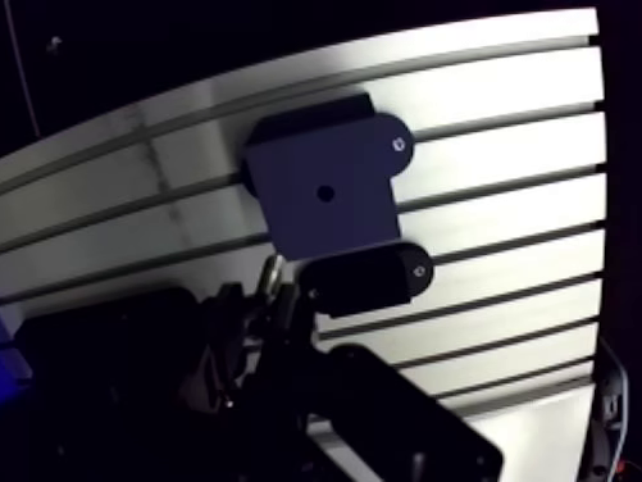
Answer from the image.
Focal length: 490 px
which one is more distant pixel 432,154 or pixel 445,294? pixel 445,294
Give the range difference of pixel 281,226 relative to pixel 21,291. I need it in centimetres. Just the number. -11.9
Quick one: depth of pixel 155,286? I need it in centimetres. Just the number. 38.9
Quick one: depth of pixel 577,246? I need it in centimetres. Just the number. 36.4
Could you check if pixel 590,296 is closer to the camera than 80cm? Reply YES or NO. YES
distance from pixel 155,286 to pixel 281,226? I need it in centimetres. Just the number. 16.3
